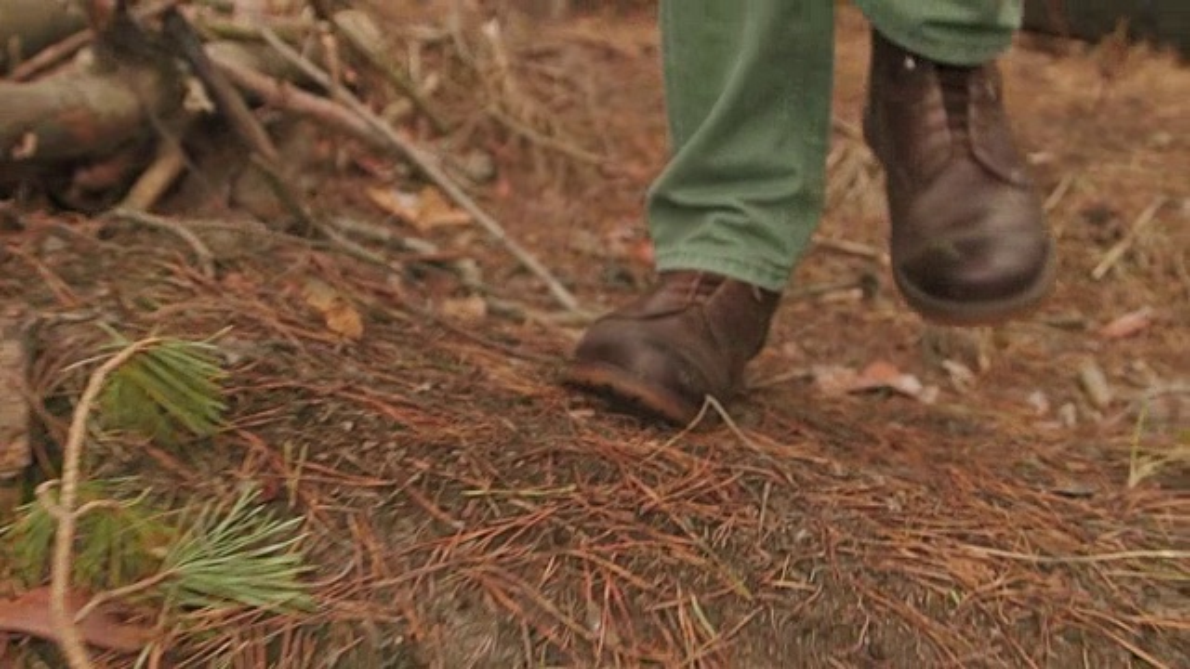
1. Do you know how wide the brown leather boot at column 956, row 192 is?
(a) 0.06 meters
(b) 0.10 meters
(b)
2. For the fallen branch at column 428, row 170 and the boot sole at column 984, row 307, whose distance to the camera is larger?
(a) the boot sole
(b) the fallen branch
(b)
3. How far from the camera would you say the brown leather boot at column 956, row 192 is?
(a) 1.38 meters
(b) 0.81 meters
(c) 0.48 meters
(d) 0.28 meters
(a)
